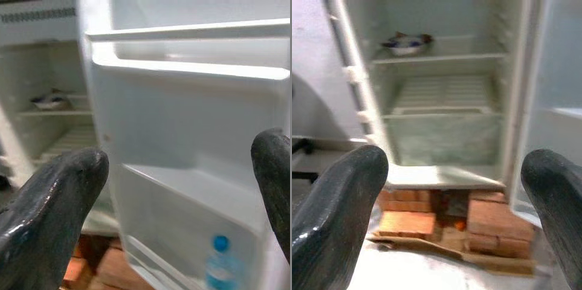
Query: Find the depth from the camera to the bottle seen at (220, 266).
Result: 17.3 inches.
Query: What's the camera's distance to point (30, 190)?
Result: 2.6 inches.
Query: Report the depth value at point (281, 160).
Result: 3.0 inches.
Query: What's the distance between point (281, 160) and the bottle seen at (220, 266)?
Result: 17.0 inches.
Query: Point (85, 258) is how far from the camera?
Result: 38.4 inches.
